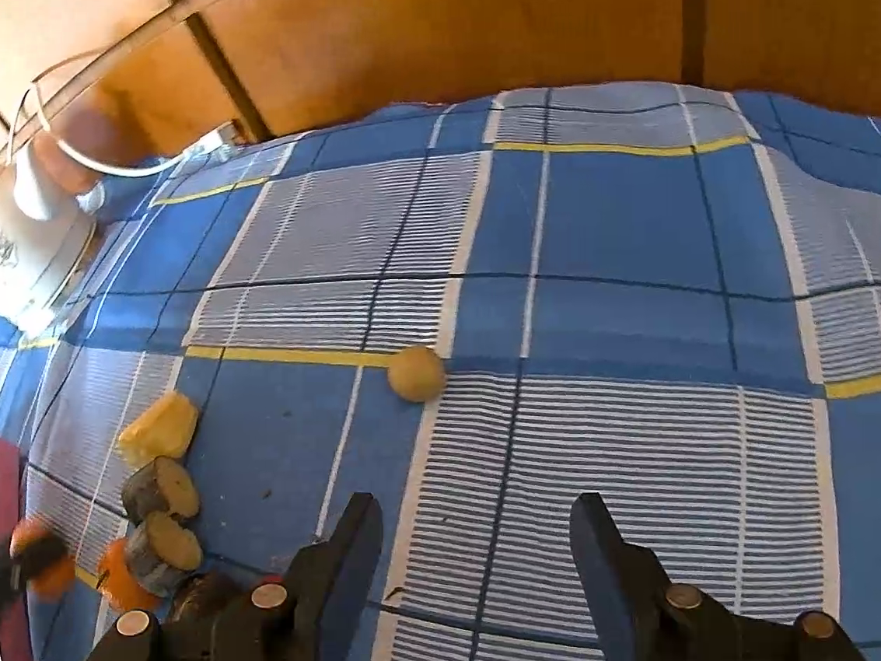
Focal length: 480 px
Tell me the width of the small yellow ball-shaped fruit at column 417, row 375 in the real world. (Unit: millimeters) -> 25 millimeters
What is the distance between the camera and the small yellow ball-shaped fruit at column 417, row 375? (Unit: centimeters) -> 20.1 centimeters
